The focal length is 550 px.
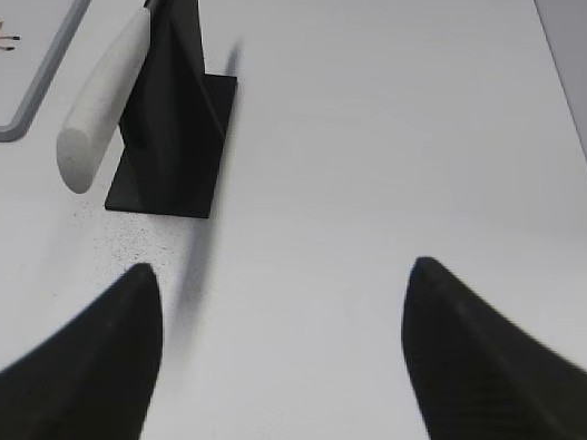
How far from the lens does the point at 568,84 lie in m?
0.502

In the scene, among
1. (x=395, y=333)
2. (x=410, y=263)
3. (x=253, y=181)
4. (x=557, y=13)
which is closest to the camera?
(x=395, y=333)

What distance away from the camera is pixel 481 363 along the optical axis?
0.283 ft

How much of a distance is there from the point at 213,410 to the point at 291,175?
18.6cm

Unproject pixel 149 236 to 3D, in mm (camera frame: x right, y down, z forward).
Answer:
(-104, 12, 398)

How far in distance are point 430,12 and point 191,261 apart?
37.2 cm

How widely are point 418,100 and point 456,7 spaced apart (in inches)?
6.14

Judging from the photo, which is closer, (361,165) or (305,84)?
(361,165)

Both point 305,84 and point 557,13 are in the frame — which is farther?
point 557,13

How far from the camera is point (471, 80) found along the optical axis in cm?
50.7

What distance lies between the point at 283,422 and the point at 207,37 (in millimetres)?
366

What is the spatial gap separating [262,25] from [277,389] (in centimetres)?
36.1

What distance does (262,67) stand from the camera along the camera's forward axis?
1.660 feet

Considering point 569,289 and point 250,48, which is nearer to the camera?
point 569,289

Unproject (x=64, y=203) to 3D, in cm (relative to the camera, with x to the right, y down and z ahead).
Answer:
(-17.2, -1.3, 41.1)

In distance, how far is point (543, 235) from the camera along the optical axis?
0.413m

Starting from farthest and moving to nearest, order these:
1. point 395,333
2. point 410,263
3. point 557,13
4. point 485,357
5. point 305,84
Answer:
point 557,13 > point 305,84 > point 410,263 > point 395,333 > point 485,357

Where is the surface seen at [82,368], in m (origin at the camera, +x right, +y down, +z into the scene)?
(-0.030, 0.021, 0.079)

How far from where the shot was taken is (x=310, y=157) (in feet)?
1.463

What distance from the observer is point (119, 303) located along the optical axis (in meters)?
0.098

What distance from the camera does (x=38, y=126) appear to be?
45.2 centimetres

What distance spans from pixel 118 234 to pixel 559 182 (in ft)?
1.137

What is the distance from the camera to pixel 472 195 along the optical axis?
431 mm
